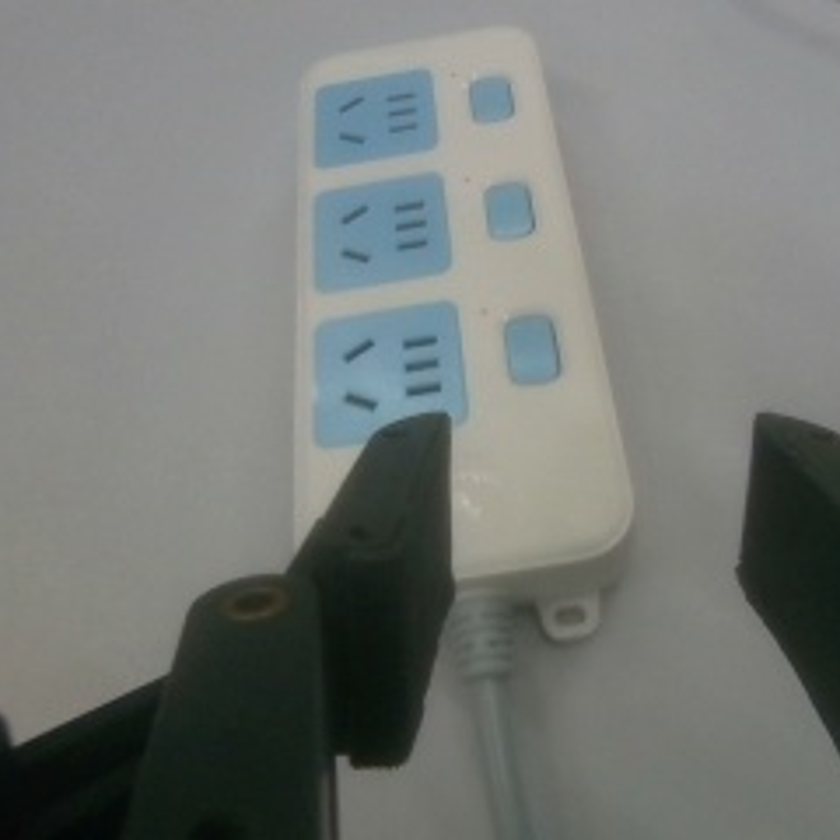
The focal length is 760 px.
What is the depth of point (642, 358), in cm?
20.2
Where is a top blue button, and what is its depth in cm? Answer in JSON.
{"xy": [491, 106], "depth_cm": 21.0}
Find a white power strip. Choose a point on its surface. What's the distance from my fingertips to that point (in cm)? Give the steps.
Where the fingertips would meet: at (590, 464), depth ≈ 11.2 cm
White power strip: at (446, 323), depth ≈ 17.7 cm
Ahead = object depth − fingertip depth = 17.7 − 11.2 = 6.5 cm
Right of the fingertips ≈ -2.8 cm
Down from the fingertips ≈ -2.9 cm
Straight-line distance = √(ahead² + right² + down²) = √(6.5² + (-2.8)² + (-2.9)²) = 7.6 cm
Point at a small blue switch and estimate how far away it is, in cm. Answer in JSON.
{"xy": [533, 365], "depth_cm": 17.1}
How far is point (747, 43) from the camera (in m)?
0.256
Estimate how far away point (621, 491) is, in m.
0.155
